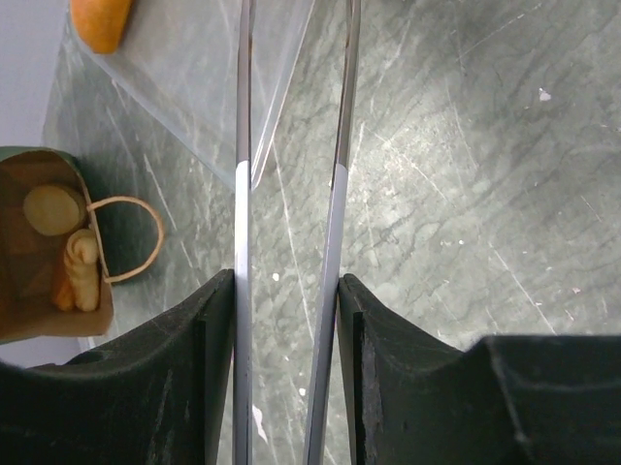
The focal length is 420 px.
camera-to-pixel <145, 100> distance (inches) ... 17.5
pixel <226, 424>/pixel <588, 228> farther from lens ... pixel <226, 424>
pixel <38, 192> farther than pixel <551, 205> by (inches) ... 13.9
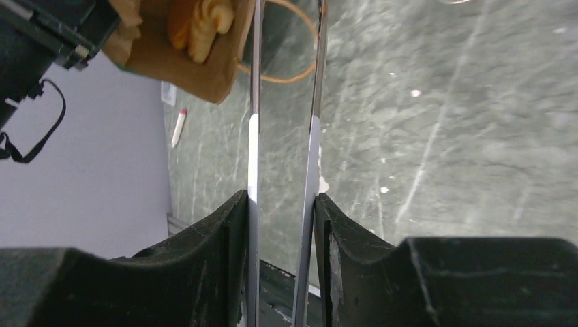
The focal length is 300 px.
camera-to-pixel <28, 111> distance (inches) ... 21.9
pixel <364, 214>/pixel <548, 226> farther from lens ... pixel <364, 214>
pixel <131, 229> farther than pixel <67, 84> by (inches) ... 4.0
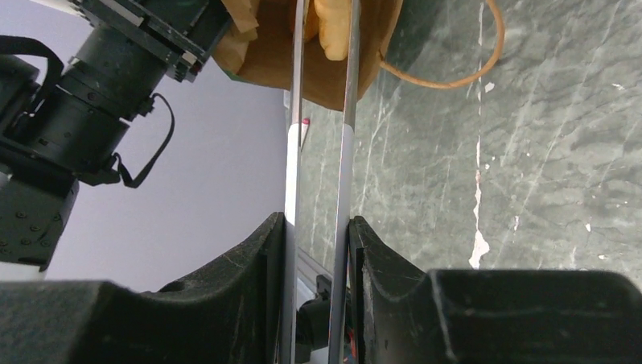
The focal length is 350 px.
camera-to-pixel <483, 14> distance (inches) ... 10.1
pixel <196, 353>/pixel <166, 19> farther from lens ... pixel <166, 19>
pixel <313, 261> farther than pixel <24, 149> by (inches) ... 15.1
